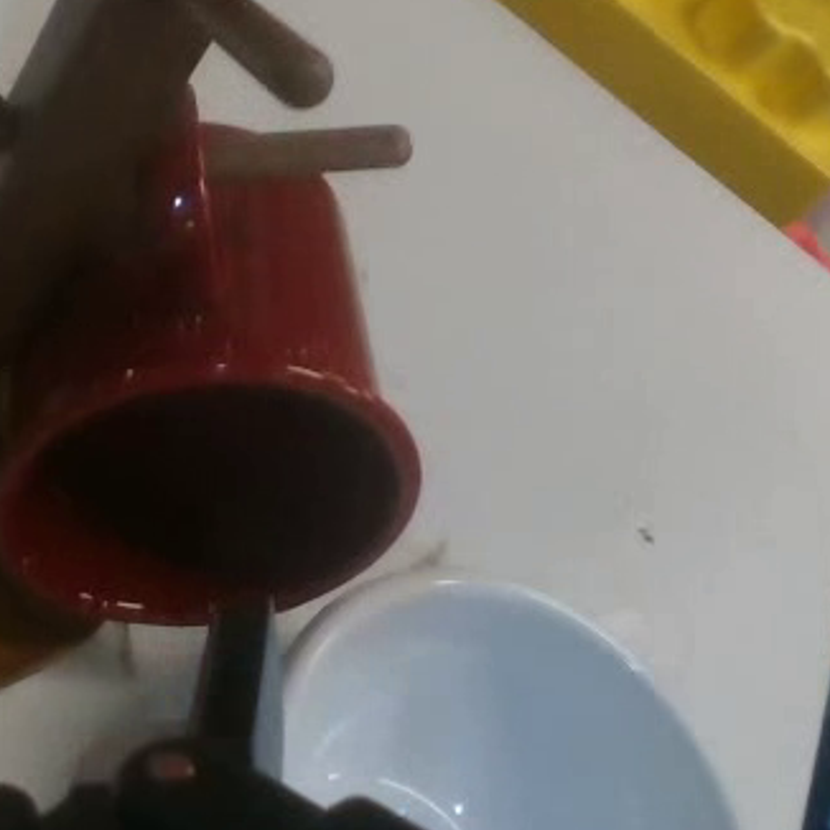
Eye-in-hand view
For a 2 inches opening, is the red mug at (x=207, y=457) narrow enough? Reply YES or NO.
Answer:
NO
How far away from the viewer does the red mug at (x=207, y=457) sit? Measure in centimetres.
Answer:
40
